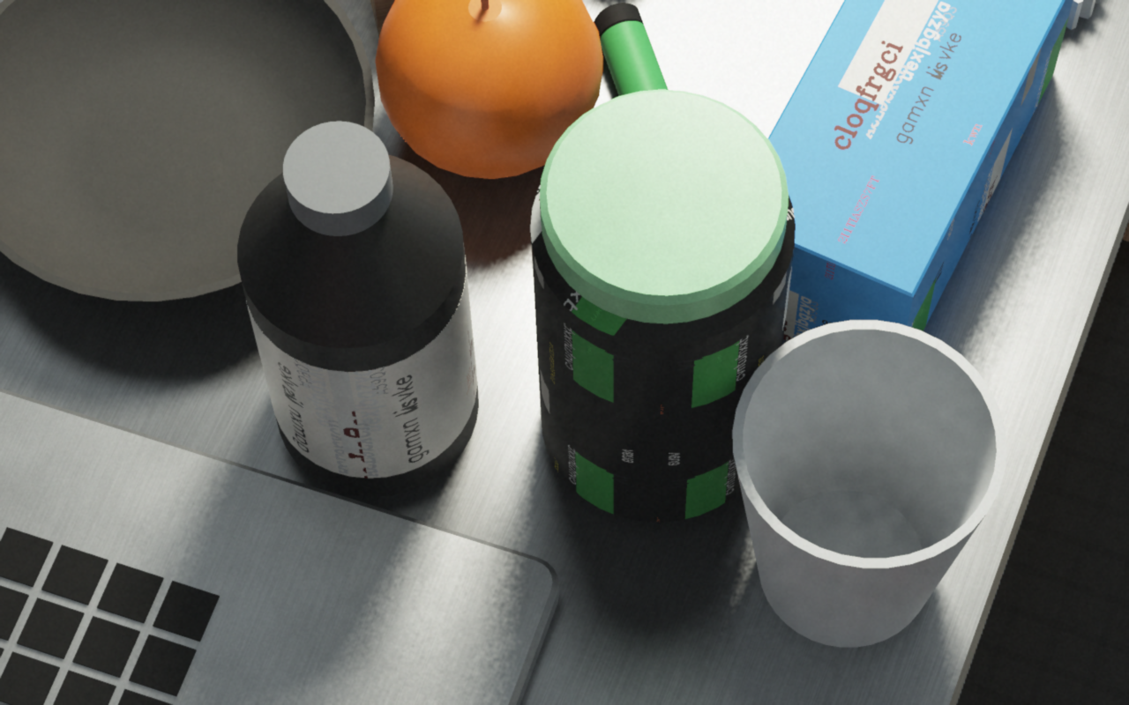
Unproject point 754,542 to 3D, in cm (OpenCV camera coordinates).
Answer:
(5.7, 5.7, 84.2)

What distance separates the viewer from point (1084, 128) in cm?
96.3

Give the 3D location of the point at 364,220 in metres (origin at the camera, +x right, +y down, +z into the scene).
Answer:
(-0.056, -0.037, 0.784)

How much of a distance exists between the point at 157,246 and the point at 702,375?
0.231 m

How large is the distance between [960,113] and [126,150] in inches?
11.25

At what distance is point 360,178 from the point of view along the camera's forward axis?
2.561ft

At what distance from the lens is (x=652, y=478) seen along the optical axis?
2.829 feet

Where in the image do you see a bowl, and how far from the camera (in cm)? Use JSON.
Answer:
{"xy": [159, 131], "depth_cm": 96.3}

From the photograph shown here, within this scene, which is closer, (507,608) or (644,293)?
(644,293)

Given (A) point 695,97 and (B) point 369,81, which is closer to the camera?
(A) point 695,97

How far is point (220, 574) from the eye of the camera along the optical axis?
88.0cm

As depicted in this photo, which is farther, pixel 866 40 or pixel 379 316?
pixel 866 40

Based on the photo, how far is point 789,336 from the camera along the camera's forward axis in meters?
0.923

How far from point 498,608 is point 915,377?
150 millimetres

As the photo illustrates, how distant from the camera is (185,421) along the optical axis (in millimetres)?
918

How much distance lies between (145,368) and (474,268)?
11.5cm

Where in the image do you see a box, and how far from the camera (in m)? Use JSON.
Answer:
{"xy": [904, 147], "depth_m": 0.885}

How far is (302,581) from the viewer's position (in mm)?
879

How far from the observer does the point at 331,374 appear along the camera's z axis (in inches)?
32.49
